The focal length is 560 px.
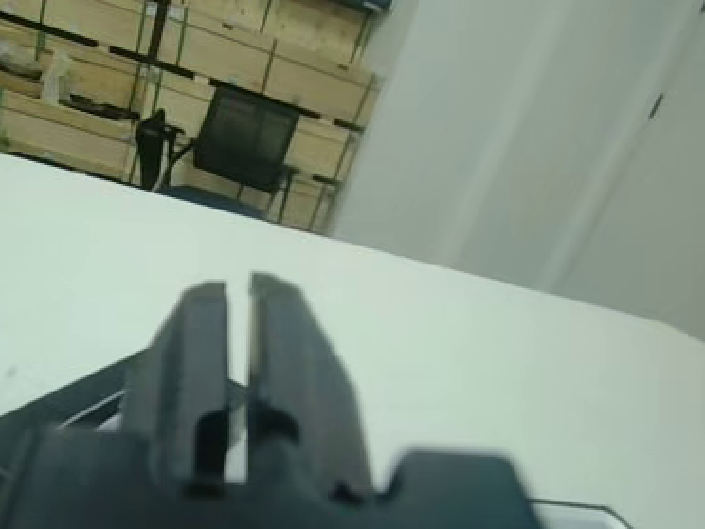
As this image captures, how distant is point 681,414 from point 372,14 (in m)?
3.07

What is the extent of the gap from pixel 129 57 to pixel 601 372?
2.96m

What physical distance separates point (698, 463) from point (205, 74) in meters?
2.88

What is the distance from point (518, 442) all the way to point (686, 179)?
115.42 inches

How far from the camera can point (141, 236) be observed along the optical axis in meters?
0.49

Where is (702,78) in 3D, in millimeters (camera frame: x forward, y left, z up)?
(3050, -1568, 831)

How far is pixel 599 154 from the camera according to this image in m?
3.32

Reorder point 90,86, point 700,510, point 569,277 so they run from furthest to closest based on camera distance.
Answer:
point 569,277 → point 90,86 → point 700,510

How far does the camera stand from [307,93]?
306.0 cm

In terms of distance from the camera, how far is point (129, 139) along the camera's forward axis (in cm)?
263.1

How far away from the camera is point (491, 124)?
10.439ft

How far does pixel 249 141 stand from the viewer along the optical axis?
8.860ft

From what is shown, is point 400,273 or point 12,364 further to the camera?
point 400,273

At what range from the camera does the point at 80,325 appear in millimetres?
286

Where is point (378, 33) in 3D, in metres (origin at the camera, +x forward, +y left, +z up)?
(3.246, -0.114, 1.217)

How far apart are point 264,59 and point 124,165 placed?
903mm

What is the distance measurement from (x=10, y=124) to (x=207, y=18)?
1096mm

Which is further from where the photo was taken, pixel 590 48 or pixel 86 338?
pixel 590 48

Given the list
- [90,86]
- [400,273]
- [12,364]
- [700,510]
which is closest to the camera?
[12,364]

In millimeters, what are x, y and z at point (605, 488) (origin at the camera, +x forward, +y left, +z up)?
(341, -142, -128)

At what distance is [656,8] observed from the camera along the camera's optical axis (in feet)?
10.49

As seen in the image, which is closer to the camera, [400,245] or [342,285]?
[342,285]

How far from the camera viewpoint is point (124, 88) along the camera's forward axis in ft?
9.57
